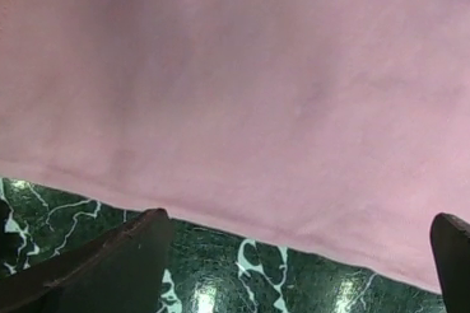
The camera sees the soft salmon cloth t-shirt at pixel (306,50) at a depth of 19.2 centimeters.
